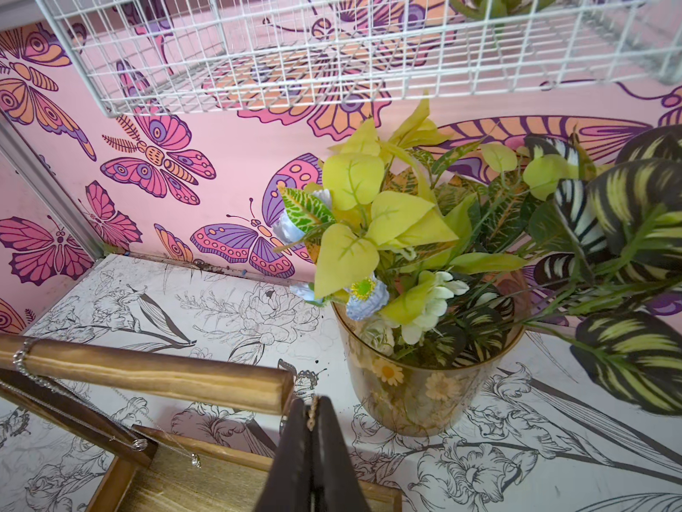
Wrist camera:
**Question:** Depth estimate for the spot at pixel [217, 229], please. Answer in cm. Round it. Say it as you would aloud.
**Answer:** forty-nine centimetres

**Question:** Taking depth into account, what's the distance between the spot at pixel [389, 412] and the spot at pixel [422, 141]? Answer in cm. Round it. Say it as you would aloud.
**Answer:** twenty-five centimetres

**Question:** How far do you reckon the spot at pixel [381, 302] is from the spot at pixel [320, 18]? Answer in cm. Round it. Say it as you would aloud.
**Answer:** twenty-five centimetres

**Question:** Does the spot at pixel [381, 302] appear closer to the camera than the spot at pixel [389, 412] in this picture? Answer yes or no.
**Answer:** yes

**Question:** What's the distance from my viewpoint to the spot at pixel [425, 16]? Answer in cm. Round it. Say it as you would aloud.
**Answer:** twenty-five centimetres

